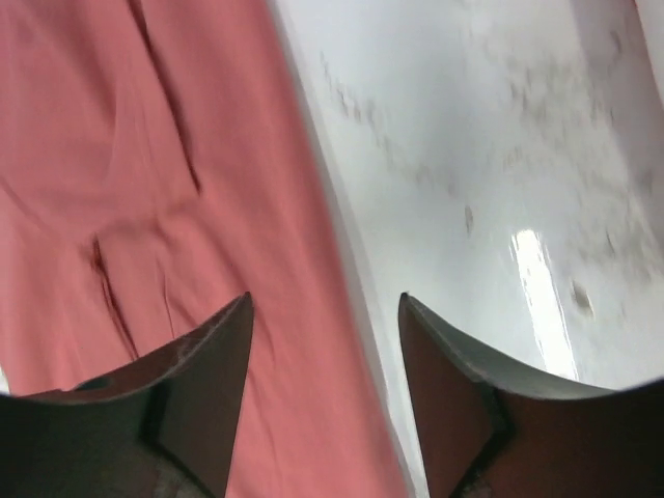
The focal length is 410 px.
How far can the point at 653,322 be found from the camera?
0.157m

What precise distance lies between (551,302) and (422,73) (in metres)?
0.109

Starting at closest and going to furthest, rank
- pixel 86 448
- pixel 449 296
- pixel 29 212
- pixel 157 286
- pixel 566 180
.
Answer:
pixel 86 448 → pixel 566 180 → pixel 449 296 → pixel 157 286 → pixel 29 212

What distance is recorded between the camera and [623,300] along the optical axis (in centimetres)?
15.9

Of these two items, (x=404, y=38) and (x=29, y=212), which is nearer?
(x=404, y=38)

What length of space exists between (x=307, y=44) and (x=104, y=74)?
0.375ft

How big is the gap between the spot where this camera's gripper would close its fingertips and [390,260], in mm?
49

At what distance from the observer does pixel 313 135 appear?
0.186 m

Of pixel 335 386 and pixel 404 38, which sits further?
pixel 335 386

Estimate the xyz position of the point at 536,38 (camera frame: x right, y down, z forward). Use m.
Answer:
(0.079, -0.080, 0.153)

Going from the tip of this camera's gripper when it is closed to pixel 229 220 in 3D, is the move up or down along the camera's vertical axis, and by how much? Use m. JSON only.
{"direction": "up", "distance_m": 0.036}

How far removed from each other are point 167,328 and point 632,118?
23.9 cm

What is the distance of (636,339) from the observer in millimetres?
160

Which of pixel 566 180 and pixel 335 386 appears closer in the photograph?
pixel 566 180

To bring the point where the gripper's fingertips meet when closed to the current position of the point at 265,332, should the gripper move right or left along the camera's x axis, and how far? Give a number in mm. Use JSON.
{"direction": "left", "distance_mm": 32}

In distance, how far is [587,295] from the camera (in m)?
0.163

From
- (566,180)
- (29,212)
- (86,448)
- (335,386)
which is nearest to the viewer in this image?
(86,448)

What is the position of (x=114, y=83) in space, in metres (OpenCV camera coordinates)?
(-0.113, -0.087, 0.211)

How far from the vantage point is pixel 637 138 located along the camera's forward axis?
14.9 centimetres

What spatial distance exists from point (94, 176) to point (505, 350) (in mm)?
231

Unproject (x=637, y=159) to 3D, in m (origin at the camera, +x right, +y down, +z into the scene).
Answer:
(0.115, -0.034, 0.150)

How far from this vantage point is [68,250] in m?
0.243

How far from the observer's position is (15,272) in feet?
0.858

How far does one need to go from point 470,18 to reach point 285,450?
225mm

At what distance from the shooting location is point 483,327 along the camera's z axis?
177mm

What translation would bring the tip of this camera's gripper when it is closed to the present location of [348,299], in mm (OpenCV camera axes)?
(11, 3, 46)

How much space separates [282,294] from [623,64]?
169mm
